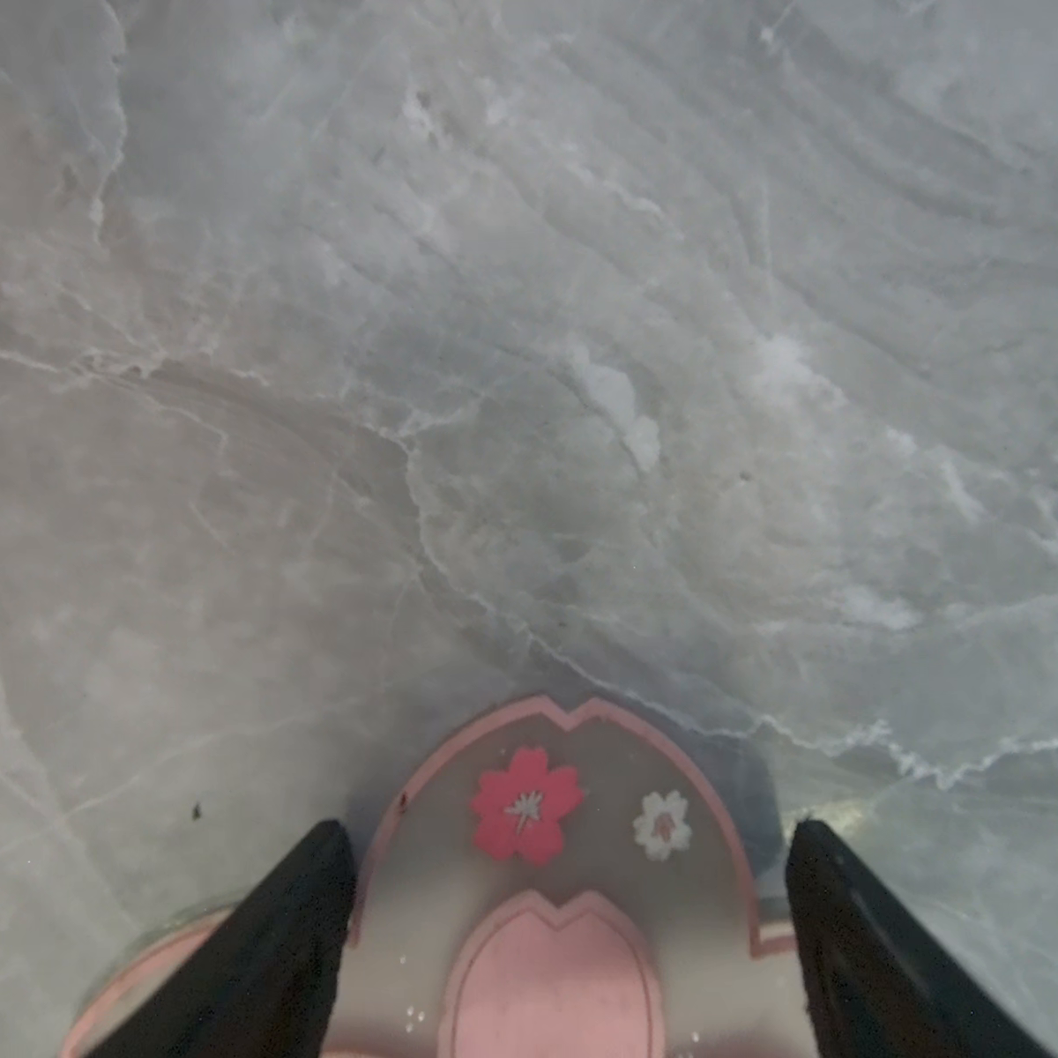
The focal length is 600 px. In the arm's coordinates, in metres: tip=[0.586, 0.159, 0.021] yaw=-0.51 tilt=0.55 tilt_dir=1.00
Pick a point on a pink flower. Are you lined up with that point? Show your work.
Pink flower: at (523, 799)
Spot straight below the gripper: (563, 840)
Gap right in the image ≈ -0.006 m
Gap up in the image ≈ 0.006 m
Image right, in the arm's axes = (cos(yaw), sin(yaw)) = (cos(-0.51), sin(-0.51)) = (0.873, -0.488)
Image up, in the arm's axes = (-sin(yaw), cos(yaw)) = (0.488, 0.873)
Move = gap right × image right + gap up × image up = -0.006 × (0.873, -0.488) + 0.006 × (0.488, 0.873) = (-0.002, 0.008) m
Target = tip + move = (0.586, 0.159) + (-0.002, 0.008) = (0.584, 0.167) m
Length of the move = √((-0.002)² + 0.008²) = 0.008 m
Lined up (within 0.02 m)? 0.008 < 0.02, so yes
